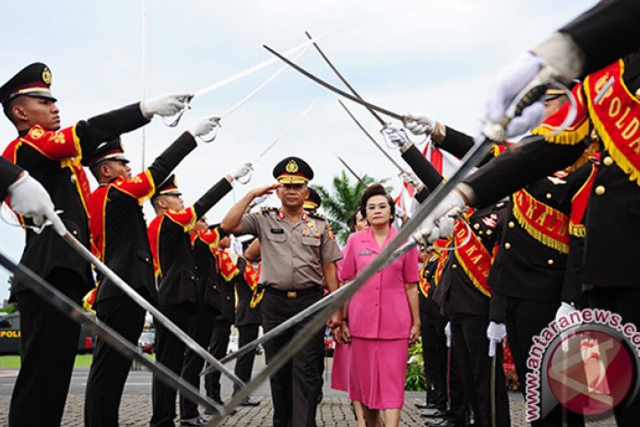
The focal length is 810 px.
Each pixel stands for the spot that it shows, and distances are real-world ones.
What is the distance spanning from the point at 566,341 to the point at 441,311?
371cm

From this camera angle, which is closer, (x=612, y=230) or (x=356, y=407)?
(x=612, y=230)

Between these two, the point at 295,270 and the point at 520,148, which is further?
the point at 295,270

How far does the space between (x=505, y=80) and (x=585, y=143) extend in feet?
3.40

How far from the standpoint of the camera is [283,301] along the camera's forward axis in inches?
288

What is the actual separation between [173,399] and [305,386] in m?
1.20

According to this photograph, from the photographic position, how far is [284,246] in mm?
7438

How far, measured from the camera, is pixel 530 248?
462 cm

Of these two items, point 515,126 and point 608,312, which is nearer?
point 515,126

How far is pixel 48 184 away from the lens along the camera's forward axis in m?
4.63

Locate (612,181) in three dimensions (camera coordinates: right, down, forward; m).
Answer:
(1.04, -0.12, 2.88)

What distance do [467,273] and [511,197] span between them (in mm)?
1750

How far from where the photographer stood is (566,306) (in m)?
4.34

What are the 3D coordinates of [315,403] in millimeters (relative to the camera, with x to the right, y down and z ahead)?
(-36, 1671, 7123)

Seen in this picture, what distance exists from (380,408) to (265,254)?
1820 mm

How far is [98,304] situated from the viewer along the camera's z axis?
18.7 ft

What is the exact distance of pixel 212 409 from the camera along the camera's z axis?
2.99 metres

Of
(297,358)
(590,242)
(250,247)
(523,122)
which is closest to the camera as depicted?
(523,122)

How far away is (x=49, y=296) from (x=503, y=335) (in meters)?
3.53

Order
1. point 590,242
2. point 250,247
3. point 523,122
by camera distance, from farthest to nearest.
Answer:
point 250,247 > point 590,242 > point 523,122

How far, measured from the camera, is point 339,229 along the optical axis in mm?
42473

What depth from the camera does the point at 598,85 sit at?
9.92 ft

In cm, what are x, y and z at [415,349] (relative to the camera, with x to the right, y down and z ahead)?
(166, 237, 1405)
